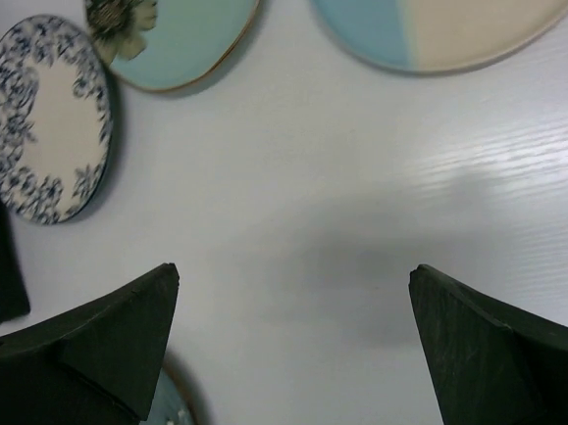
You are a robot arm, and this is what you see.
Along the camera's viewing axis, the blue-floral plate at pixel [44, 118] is 17.1 inches out.
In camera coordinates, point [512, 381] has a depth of 3.0 inches.
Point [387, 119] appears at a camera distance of 11.2 inches.
